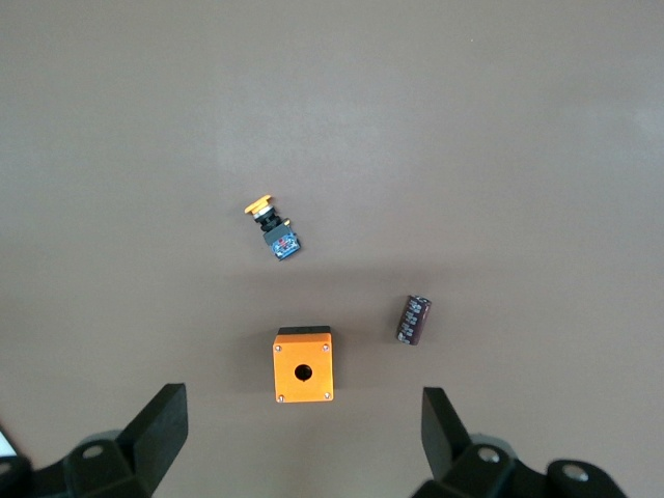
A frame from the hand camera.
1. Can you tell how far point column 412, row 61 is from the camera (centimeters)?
50.4 cm.
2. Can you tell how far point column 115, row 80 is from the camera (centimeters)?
50.2 cm.
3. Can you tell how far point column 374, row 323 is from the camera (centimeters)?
55.3 cm.
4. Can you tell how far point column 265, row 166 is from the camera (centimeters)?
52.0 cm.
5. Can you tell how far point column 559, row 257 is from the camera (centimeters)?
54.4 cm.
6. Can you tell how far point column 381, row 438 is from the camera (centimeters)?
57.9 cm.
